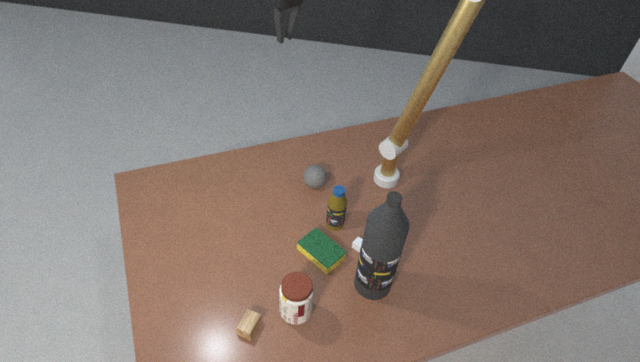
Measured from the camera, the block at (248, 324) is 100.8 cm away.
The distance between the lens and the ball at (315, 176) is 128.8 cm.
From the viewpoint of this photo, pixel (350, 187) is 134.7 cm away.
Relative to the camera, the bottle at (381, 248) sits at a depth of 95.7 cm.
The scene depth at pixel (294, 300) is 97.2 cm.
Measured from the camera, the sponge at (321, 250) is 115.3 cm away.
